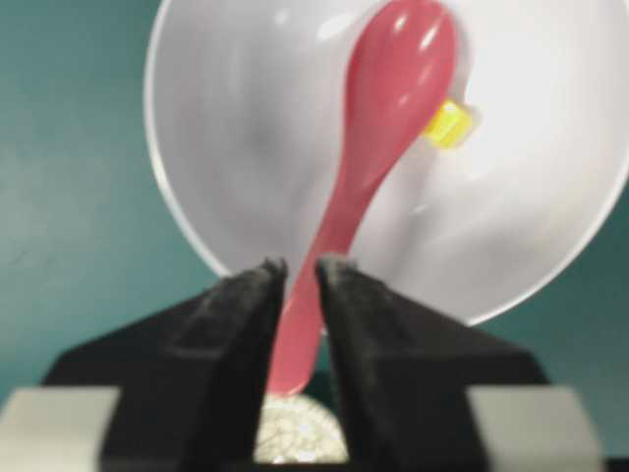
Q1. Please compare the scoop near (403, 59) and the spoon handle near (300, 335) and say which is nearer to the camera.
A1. The spoon handle

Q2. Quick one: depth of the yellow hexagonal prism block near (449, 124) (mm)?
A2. Approx. 239 millimetres

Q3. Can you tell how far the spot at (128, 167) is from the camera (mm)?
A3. Approx. 279 millimetres

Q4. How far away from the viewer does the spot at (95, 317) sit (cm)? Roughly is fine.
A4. Approx. 29 centimetres

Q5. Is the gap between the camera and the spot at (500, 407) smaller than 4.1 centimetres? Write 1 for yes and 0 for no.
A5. 0

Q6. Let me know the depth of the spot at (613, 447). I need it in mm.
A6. Approx. 272 millimetres

